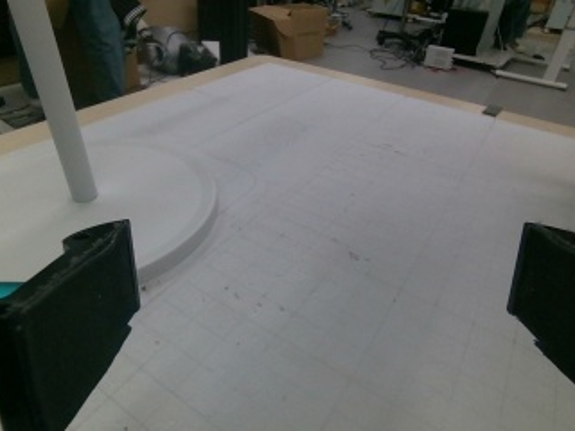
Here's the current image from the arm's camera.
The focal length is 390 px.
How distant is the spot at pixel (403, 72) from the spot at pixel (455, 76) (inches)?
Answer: It's about 15.4 in.
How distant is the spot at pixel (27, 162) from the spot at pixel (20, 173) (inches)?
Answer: It's about 0.8 in.
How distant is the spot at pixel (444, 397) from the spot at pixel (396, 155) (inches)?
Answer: It's about 11.0 in.
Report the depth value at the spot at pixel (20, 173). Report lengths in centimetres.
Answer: 33.3 cm from the camera.
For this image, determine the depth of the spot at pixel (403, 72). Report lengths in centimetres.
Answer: About 276.2 cm from the camera.
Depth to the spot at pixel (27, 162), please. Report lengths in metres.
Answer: Roughly 0.348 m.
